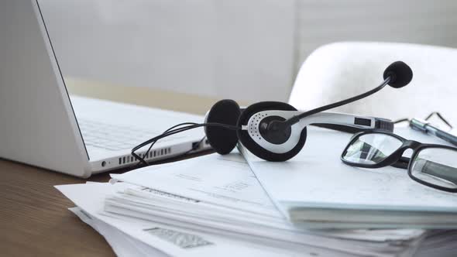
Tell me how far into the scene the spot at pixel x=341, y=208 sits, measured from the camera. 550 millimeters
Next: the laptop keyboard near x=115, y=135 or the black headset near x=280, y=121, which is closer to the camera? the black headset
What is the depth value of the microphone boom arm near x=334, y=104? 682 millimeters
